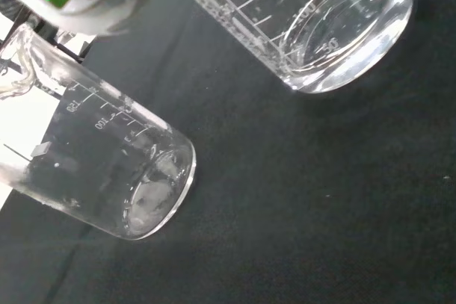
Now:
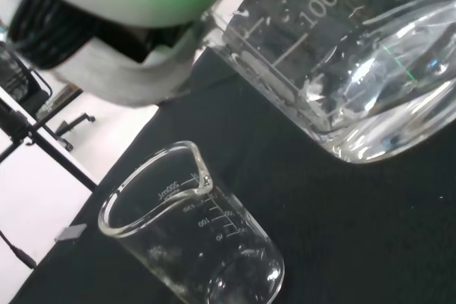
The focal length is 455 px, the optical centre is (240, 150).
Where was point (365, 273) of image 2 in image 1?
[270, 152]
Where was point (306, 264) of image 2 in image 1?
[216, 152]
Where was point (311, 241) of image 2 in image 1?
[224, 124]
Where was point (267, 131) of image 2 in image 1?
hidden
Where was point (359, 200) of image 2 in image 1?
hidden
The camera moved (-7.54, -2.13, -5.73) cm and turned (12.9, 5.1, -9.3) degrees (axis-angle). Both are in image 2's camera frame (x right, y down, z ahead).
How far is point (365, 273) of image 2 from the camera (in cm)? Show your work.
Same point in image 1: (270, 152)
Lens distortion: small
With the camera's turn undone = (270, 152) rotated by (-12.9, -5.1, 9.3) degrees = (221, 257)
Disparity in x = 221 - 365 = -144 px
Pixels from centre = 221 - 240 = -19 px
Depth = (focal length * move right - pixels from centre * move ahead) / disparity = (455 * (-7.54) - (-19) * (-5.73)) / (-144) = (-3430.7 - 108.87) / (-144) = -3539.57 / (-144) = 24.6 cm
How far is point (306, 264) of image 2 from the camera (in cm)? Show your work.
Same point in image 1: (216, 152)
Lens distortion: small
With the camera's turn undone = (216, 152) rotated by (-12.9, -5.1, 9.3) degrees = (165, 249)
Disparity in x = 165 - 306 = -141 px
Pixels from centre = 165 - 240 = -75 px
Depth = (focal length * move right - pixels from centre * move ahead) / disparity = (455 * (-7.54) - (-75) * (-5.73)) / (-141) = (-3430.7 - 429.75) / (-141) = -3860.45 / (-141) = 27.4 cm
